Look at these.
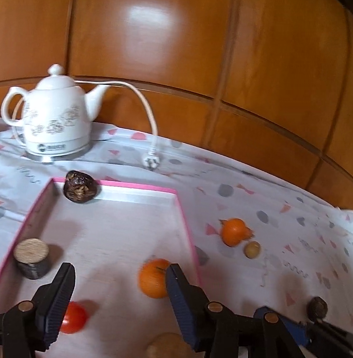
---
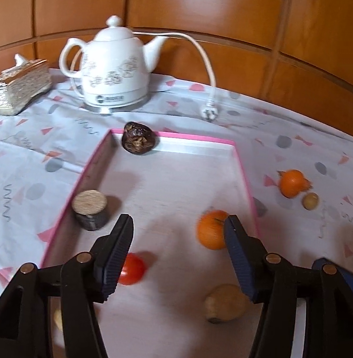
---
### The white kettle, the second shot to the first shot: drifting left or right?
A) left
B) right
A

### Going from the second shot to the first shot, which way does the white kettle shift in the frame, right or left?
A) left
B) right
A

